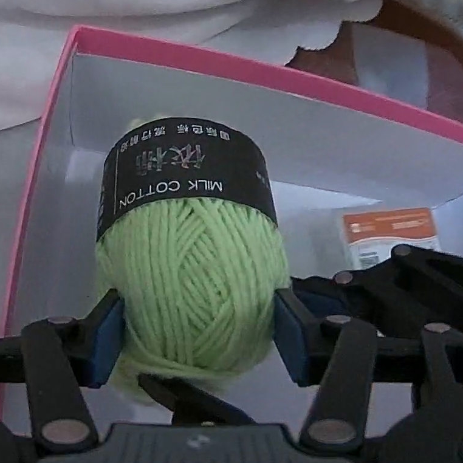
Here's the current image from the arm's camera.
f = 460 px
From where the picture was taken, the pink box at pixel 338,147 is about 24.4 centimetres away.
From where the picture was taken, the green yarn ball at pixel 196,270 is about 13.1 centimetres away.
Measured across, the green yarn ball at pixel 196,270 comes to 4.9 centimetres.
